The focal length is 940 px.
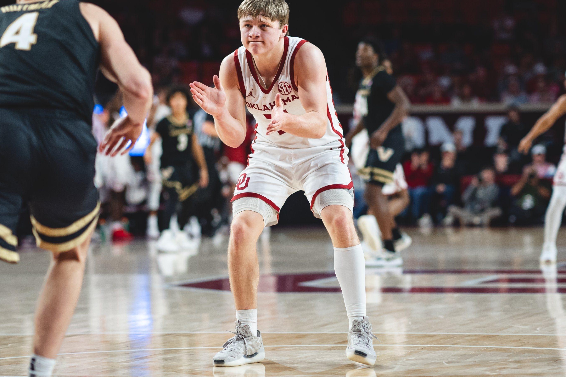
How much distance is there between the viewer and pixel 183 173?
11.8 metres

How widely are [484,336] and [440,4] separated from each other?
1890cm

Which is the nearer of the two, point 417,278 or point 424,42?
point 417,278

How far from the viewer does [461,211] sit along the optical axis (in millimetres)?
17190

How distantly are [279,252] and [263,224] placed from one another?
715cm

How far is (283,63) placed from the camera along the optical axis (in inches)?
183

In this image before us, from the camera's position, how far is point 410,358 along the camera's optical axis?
4447 millimetres

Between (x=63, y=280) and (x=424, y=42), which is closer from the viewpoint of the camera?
(x=63, y=280)

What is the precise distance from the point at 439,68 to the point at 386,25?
6.24ft

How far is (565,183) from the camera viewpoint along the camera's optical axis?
32.1 ft

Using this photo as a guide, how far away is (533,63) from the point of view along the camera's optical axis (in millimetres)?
21150

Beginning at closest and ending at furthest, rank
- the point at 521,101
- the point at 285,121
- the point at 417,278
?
the point at 285,121
the point at 417,278
the point at 521,101

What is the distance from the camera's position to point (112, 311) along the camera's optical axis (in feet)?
20.9

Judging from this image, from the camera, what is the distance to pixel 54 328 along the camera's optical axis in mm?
3187

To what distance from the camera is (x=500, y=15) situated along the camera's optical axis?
22.7 meters

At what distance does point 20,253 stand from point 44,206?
30.6ft

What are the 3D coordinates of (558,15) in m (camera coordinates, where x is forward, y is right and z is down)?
(22.85, 6.58, -4.14)

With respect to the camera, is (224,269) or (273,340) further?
(224,269)

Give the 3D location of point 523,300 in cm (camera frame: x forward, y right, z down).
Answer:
(656, 164, 76)

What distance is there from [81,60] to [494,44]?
1985 cm

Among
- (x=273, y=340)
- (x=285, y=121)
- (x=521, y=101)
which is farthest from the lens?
(x=521, y=101)

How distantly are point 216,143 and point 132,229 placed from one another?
8.25ft

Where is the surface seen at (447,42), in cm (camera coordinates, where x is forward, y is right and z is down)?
(2191, 378, -337)
